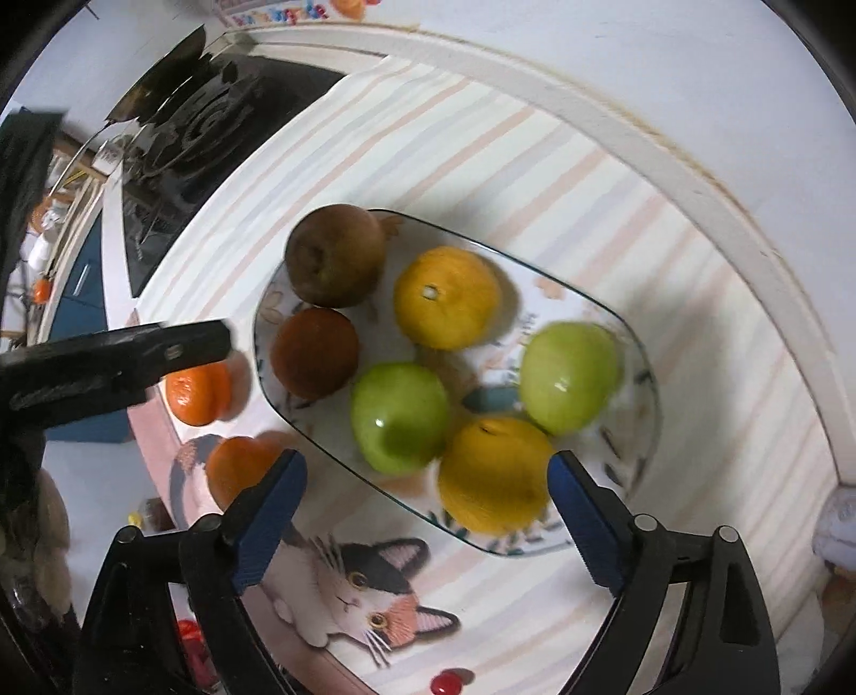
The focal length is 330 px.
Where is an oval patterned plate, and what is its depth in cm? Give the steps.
Pixel: (480, 375)
Opposite edges: (476, 412), (540, 272)
Size in the image = √((540 − 476)² + (412 − 272)²) = 154 px
Actual size ≈ 9.4 cm
Depth = focal length × actual size / size in the image = 330 × 9.4 / 154 = 20.1 cm
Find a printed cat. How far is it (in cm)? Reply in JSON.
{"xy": [352, 589], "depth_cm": 20.6}
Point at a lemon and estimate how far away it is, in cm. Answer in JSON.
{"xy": [491, 481], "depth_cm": 13.6}
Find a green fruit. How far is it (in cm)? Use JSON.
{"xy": [572, 363], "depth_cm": 14.6}
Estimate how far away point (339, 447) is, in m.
0.20
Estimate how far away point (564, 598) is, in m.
0.17
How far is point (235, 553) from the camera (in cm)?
6.1
